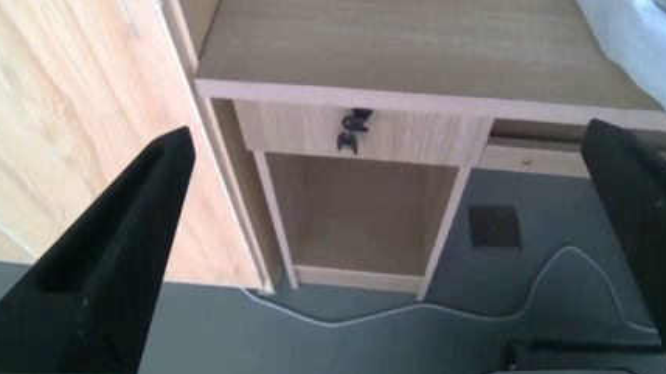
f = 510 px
[request] Camera-wise, the point at (609, 362) or the point at (604, 16), which is closer? Tell me briefly.
[reply] Should be the point at (604, 16).
[request] How far back from the lens is the point at (289, 65), in centimeters? Tell me briefly.
[reply] I'd say 53.3 centimeters.
[request] The point at (365, 200) is how far from the camera, in centimeters? Tell me briefly.
[reply] It's roughly 110.3 centimeters from the lens.
[request] For this image, determine the depth of the point at (388, 213). Answer in centimeters. Tell me briefly.
[reply] The depth is 109.0 centimeters.
[request] the point at (401, 28) further than 88 centimeters from cam
(yes/no)
[reply] No
